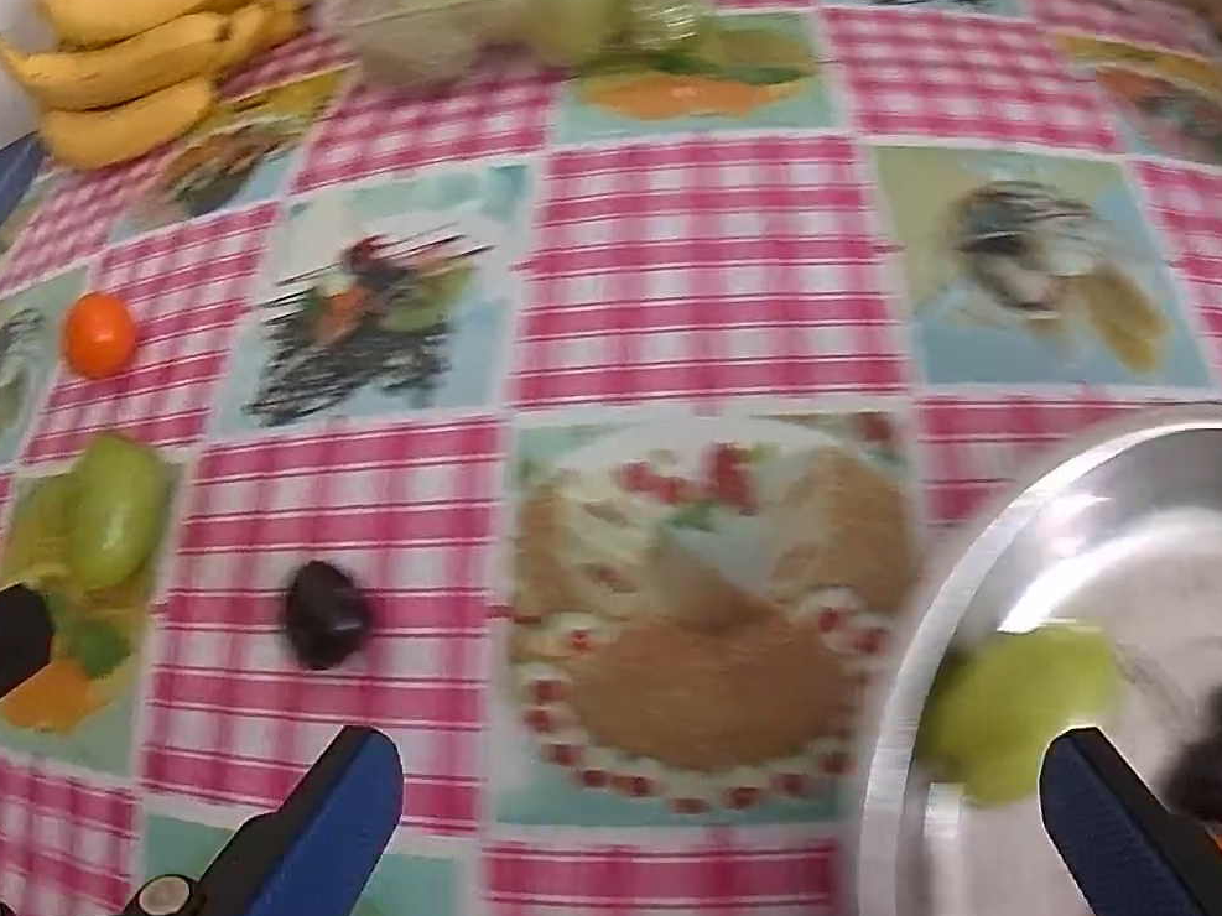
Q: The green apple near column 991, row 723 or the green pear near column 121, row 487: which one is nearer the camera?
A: the green apple
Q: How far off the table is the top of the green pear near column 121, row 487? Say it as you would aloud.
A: three centimetres
